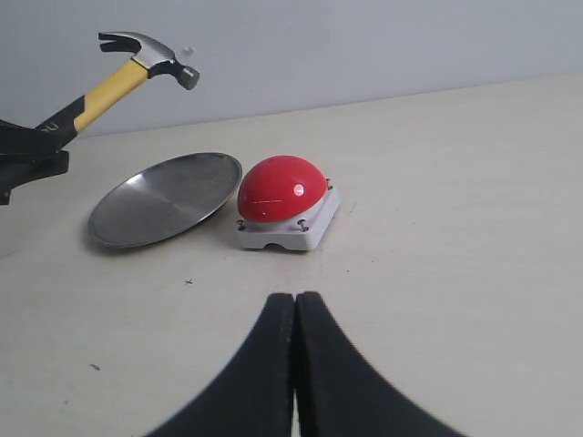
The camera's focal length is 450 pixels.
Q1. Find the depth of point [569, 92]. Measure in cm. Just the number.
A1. 55.3

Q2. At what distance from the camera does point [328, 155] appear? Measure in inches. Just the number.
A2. 23.1

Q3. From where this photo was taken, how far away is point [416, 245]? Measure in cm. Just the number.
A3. 39.6

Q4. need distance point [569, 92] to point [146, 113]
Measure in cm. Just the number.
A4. 68.6

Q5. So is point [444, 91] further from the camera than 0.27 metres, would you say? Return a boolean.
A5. true

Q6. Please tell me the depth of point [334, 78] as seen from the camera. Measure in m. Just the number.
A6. 0.696

